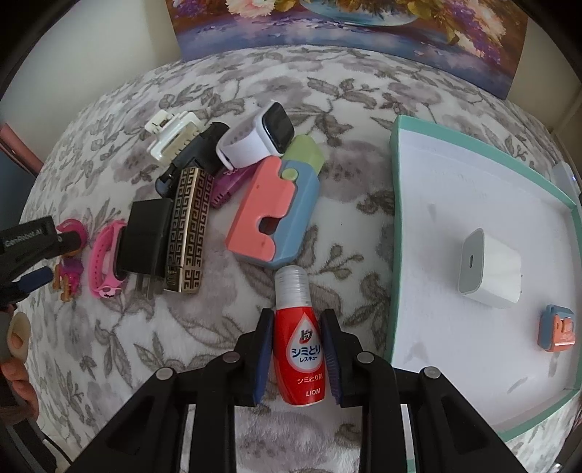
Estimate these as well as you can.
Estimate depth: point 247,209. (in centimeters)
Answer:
12.7
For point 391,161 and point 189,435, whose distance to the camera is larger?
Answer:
point 391,161
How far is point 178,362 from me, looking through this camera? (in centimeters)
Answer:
12.4
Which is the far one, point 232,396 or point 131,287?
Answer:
point 131,287
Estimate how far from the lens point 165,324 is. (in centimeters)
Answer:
13.2
